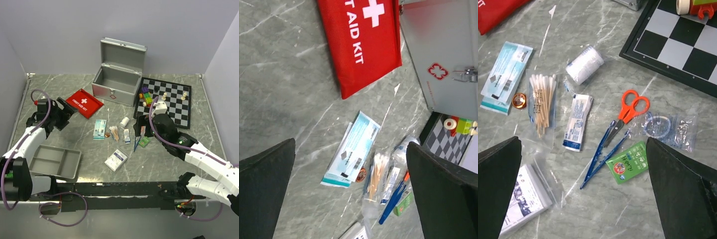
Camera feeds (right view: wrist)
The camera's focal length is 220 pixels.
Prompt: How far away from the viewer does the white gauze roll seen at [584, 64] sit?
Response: 0.311 metres

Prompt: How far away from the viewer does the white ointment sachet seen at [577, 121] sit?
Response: 0.319 metres

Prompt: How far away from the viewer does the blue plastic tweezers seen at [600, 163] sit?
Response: 0.308 metres

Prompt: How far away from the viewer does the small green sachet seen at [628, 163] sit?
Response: 0.288 metres

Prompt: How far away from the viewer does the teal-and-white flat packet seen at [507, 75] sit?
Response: 0.357 metres

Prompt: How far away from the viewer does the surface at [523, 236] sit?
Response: 0.317 metres

